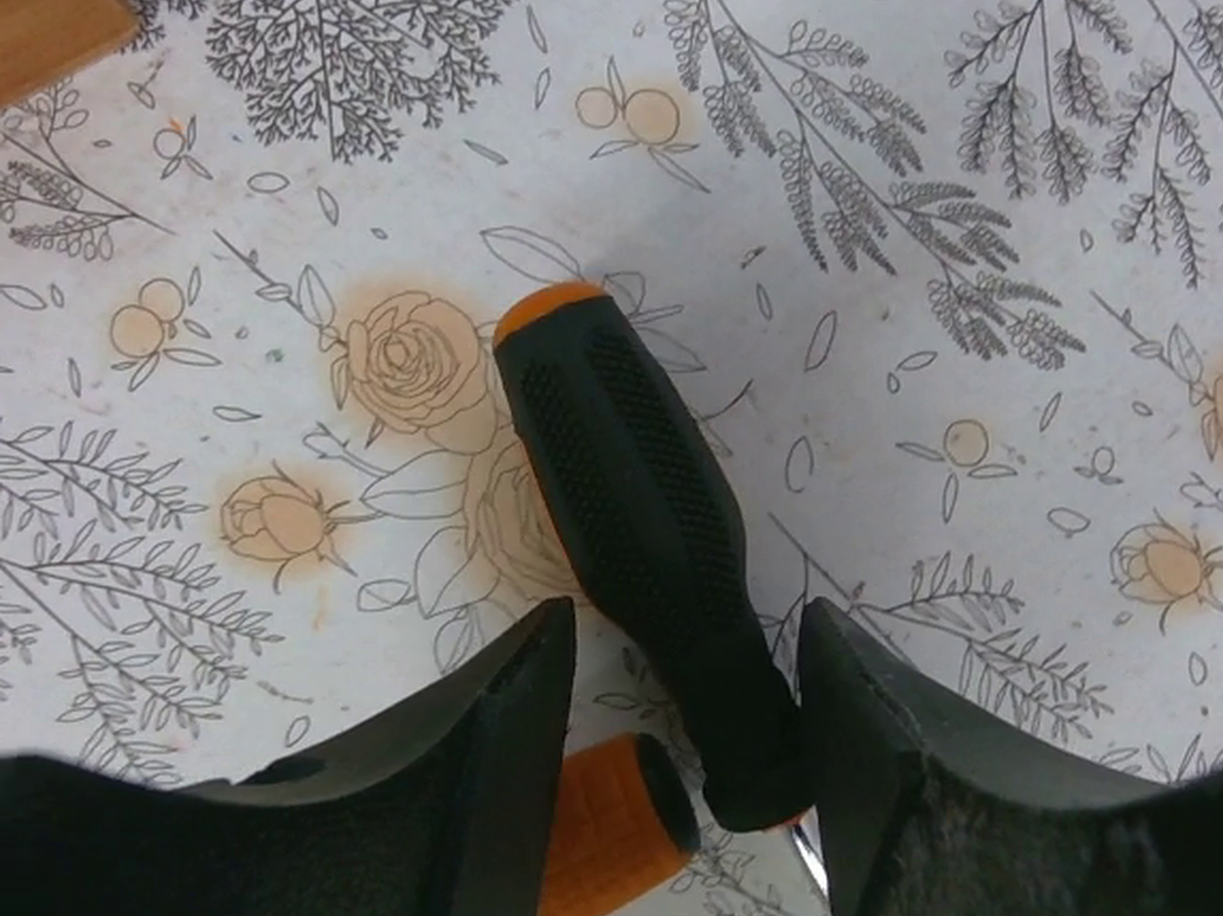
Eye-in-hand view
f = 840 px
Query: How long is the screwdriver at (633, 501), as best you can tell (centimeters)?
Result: 9.6
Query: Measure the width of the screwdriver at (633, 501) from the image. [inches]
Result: 1.1
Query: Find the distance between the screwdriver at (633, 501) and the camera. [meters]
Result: 0.132
